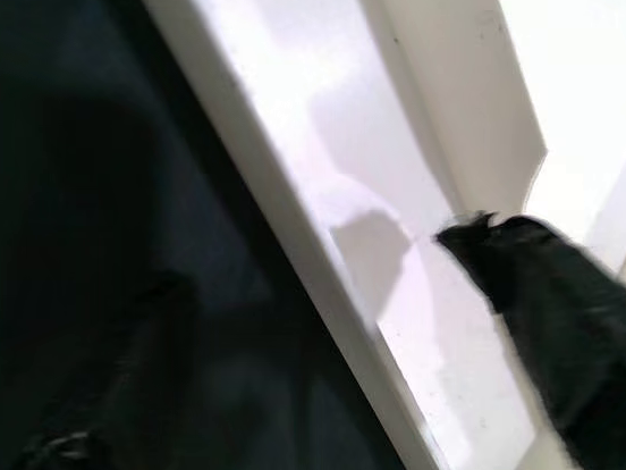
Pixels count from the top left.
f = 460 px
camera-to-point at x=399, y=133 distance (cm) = 15.0
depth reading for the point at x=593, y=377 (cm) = 6.6
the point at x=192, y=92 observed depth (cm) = 10.5
